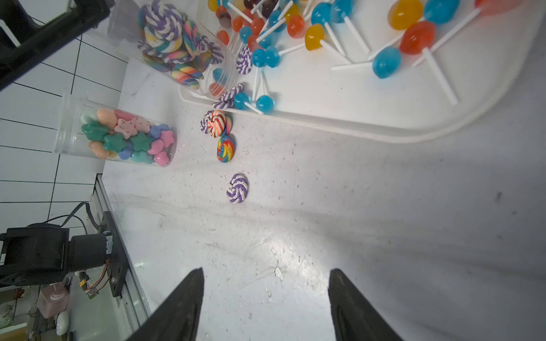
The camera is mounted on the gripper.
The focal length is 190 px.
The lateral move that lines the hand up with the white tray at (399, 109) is 7.4 cm to the right.
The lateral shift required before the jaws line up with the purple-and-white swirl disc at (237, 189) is 2.8 cm to the left.
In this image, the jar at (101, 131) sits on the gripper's left.
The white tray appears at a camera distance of 10.8 cm.
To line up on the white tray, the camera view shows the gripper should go up.
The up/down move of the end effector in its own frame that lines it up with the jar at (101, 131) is 2.6 cm up.
